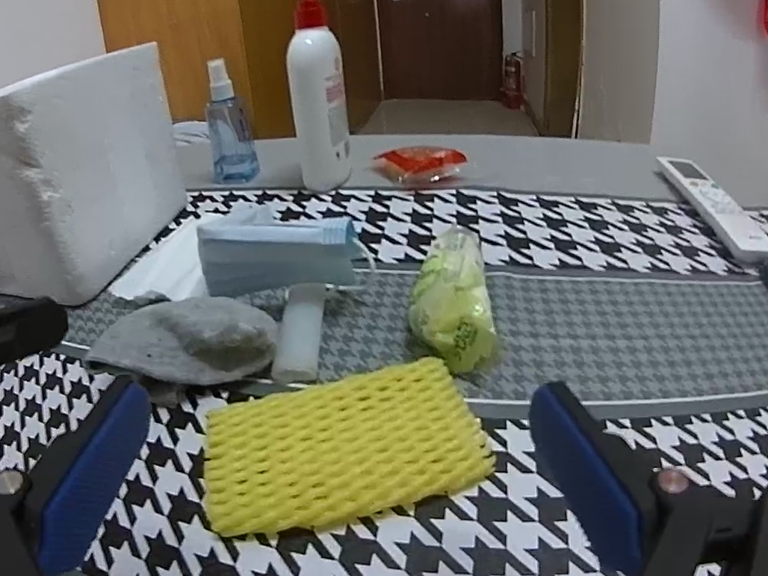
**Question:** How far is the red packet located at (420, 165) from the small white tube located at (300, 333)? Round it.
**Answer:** 22 centimetres.

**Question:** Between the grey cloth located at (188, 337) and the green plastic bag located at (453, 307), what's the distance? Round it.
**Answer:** 13 centimetres.

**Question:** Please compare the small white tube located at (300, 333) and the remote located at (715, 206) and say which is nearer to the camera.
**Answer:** The small white tube.

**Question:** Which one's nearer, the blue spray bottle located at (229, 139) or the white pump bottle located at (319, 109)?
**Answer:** The white pump bottle.

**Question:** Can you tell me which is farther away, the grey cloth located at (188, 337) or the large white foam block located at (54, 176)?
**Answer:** The large white foam block.

